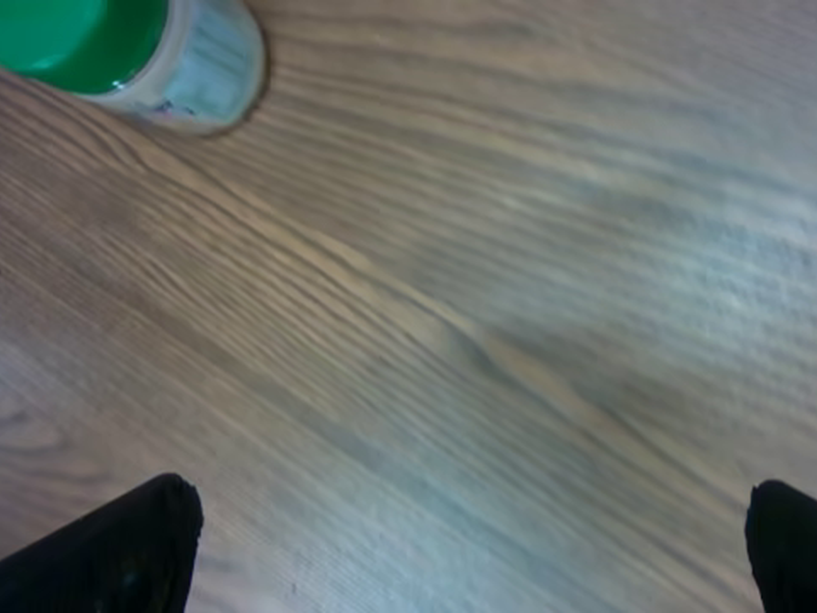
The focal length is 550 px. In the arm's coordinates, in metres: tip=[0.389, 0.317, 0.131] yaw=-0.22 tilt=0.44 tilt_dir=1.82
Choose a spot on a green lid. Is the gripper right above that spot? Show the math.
Green lid: at (74, 43)
Going straight down, the gripper lands at: (553, 376)
Offset right in the image ≈ -0.148 m
Offset up in the image ≈ 0.115 m
Image right, in the arm's axes = (cos(yaw), sin(yaw)) = (cos(-0.22), sin(-0.22)) = (0.976, -0.218)
Image up, in the arm's axes = (-sin(yaw), cos(yaw)) = (0.218, 0.976)
Move = offset right × image right + offset up × image up = -0.148 × (0.976, -0.218) + 0.115 × (0.218, 0.976) = (-0.119, 0.145) m
Target = tip + move = (0.389, 0.317) + (-0.119, 0.145) = (0.270, 0.462) m
Length of the move = √((-0.119)² + 0.145²) = 0.188 m
Lined up (within 0.02 m)? 0.188 ≥ 0.02, so no
